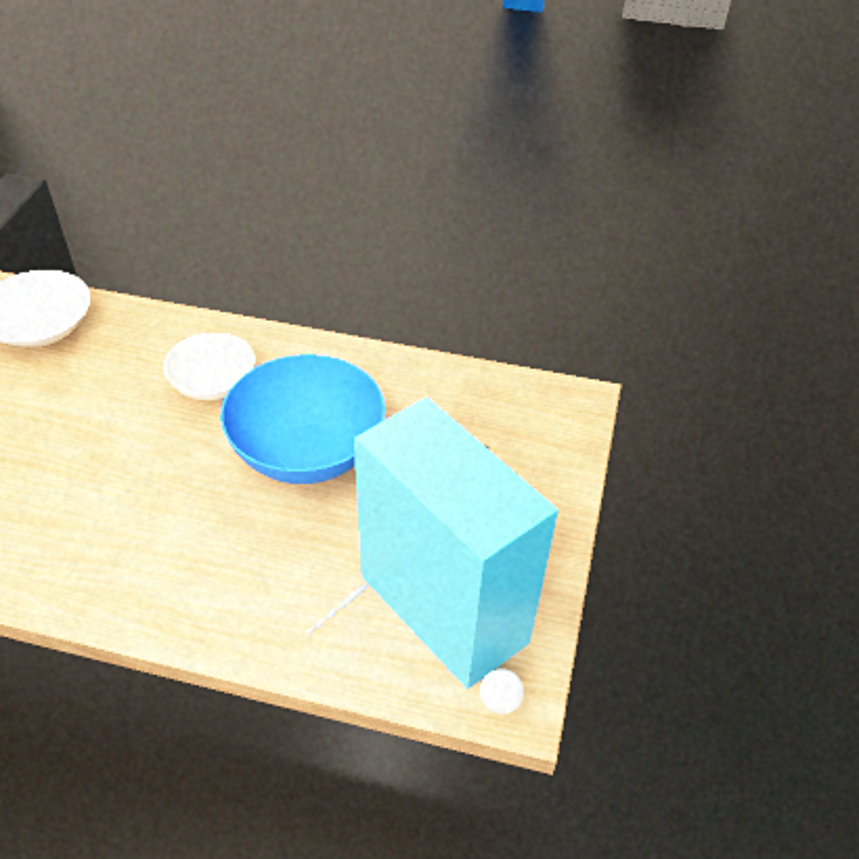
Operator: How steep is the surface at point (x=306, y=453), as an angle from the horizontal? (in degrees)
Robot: 0°.
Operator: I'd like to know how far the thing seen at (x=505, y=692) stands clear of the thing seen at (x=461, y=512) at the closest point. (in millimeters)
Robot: 7 mm.
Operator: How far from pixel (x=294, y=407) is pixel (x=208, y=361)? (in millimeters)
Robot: 142 mm.
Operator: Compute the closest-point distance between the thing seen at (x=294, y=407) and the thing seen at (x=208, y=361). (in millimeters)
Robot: 30 mm.
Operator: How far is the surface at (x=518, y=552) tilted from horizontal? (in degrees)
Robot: 89°.
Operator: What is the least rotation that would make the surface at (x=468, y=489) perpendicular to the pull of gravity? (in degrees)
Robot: 0°.
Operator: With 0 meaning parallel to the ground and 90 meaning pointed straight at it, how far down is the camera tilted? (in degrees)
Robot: 46°.
